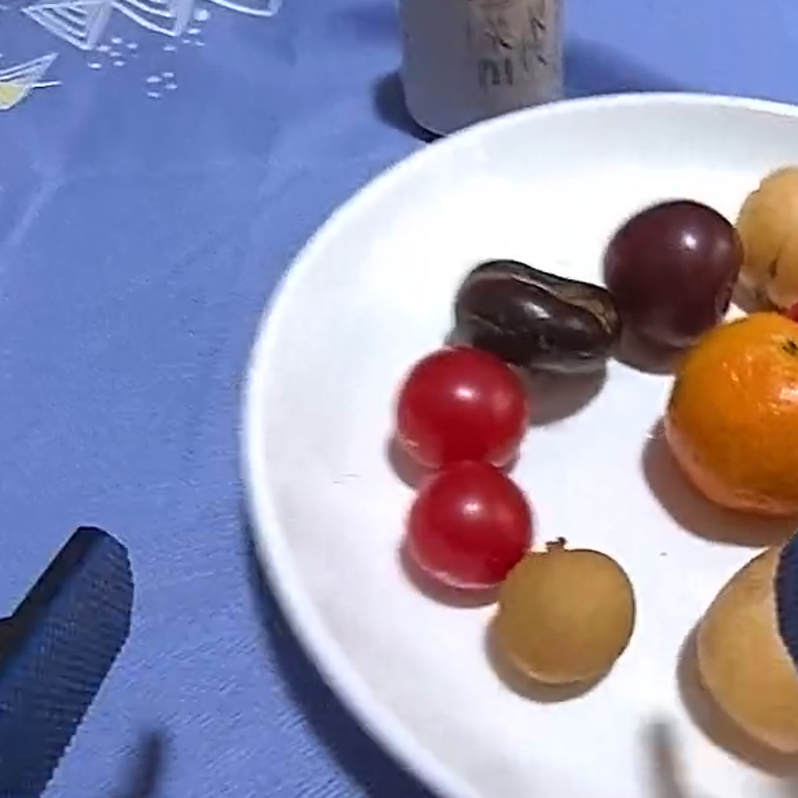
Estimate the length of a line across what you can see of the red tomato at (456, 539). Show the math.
Actual size: about 2.6 cm
Opposite edges: (426, 574), (510, 480)
Apparent size = sqrt((510 - 426)^2 + (574 - 480)^2) = 126 px
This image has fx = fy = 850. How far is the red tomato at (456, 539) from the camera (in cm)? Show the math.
Depth = focal length * actual size / apparent size = 850 * 2.6 / 126 = 17.5 cm
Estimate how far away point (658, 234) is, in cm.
21.2
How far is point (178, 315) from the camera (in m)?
0.255
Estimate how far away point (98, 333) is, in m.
0.249
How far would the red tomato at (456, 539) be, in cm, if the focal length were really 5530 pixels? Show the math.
Depth = focal length * actual size / apparent size = 5530 * 2.6 / 126 = 114.1 cm
